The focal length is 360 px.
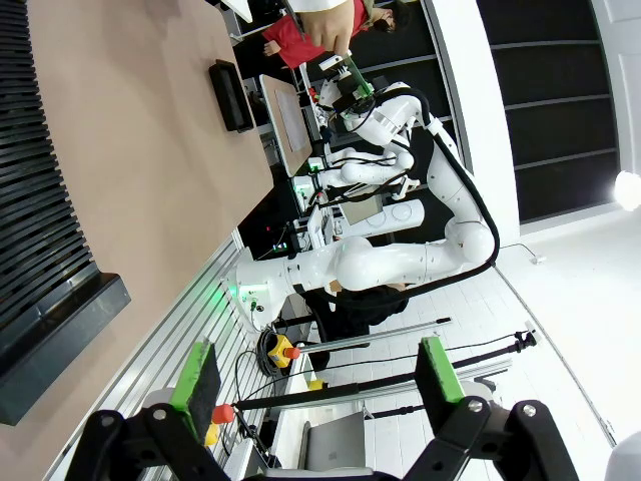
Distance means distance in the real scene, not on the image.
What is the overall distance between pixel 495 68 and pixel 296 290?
4.605 metres

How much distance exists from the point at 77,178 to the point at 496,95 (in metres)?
4.907

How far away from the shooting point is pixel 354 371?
3.538m

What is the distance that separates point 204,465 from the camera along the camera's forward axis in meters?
0.078

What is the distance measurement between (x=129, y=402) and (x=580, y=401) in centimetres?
314.4

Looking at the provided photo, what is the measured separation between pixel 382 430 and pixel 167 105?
298.8cm

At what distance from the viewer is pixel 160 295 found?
0.435 meters

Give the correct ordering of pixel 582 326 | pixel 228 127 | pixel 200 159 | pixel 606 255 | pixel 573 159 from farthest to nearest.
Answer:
pixel 573 159 > pixel 606 255 > pixel 582 326 > pixel 228 127 > pixel 200 159

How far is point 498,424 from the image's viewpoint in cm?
9.8

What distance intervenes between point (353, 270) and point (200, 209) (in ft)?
1.488

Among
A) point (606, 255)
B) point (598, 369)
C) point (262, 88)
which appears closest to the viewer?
point (262, 88)

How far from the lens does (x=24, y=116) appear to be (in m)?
0.228

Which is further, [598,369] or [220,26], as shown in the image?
[598,369]

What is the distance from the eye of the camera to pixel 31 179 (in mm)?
234

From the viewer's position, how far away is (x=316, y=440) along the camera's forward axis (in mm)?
1140

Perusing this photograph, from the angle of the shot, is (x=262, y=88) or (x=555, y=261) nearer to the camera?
(x=262, y=88)

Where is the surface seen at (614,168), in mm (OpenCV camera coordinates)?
(4744, -1241, 4351)

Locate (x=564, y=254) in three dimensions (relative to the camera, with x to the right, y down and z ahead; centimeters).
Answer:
(324.5, 10.7, 404.8)

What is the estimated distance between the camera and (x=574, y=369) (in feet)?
8.271

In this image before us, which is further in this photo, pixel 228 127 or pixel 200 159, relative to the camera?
pixel 228 127

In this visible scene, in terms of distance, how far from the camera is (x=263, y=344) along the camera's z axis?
41.73 inches

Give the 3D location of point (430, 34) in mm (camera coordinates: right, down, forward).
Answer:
(1438, -2752, 4014)

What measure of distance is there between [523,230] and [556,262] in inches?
36.58
